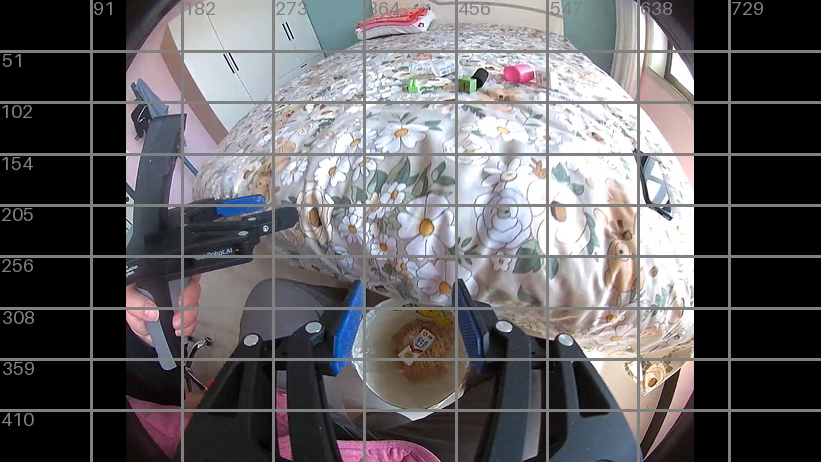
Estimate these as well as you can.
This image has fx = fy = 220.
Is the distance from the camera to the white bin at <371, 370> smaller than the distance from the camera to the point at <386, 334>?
yes

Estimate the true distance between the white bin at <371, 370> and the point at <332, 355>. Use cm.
about 43.3 centimetres

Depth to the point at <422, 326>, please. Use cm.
about 64.1 centimetres

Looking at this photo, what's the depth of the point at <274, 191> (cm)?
about 33.5 centimetres

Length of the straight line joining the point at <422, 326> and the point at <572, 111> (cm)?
about 69.8 centimetres

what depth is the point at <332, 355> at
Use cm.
about 6.6 centimetres

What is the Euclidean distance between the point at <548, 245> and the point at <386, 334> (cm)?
about 49.6 centimetres

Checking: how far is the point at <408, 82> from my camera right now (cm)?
about 46.0 centimetres

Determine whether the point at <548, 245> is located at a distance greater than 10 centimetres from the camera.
yes

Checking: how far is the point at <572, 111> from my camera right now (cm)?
about 28.8 centimetres

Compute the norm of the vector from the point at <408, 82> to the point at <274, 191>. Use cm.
about 41.1 centimetres

